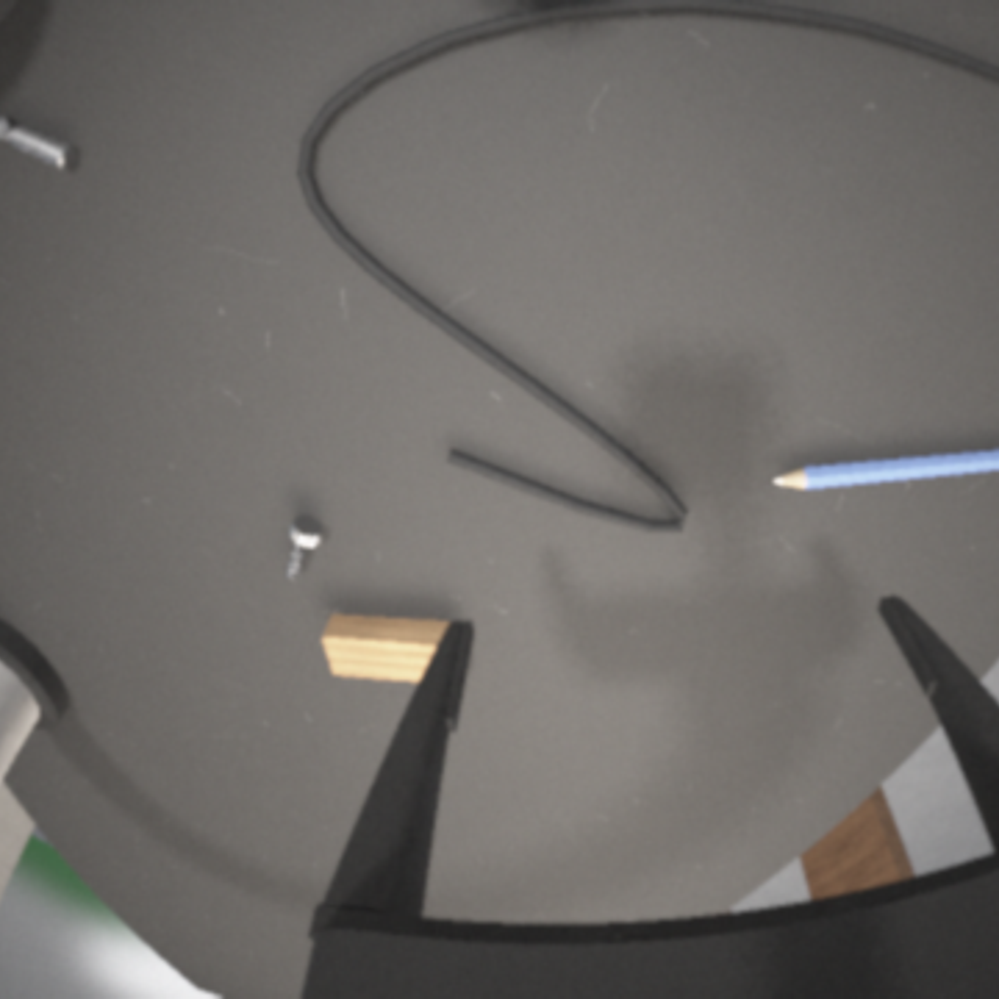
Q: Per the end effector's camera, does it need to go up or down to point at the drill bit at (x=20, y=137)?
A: up
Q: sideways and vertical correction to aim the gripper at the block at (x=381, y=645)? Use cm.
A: 10.1 centimeters to the left, then 7.7 centimeters down
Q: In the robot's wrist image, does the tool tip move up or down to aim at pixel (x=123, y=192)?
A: up
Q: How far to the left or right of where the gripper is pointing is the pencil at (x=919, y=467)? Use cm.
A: 10.2 centimeters to the right
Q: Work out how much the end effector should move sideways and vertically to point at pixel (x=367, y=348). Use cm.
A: 8.9 centimeters to the left, then 3.8 centimeters up
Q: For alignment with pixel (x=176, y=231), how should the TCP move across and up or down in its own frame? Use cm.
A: 15.3 centimeters to the left, then 8.5 centimeters up
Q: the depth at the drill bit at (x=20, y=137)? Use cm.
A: ~11.5 centimeters
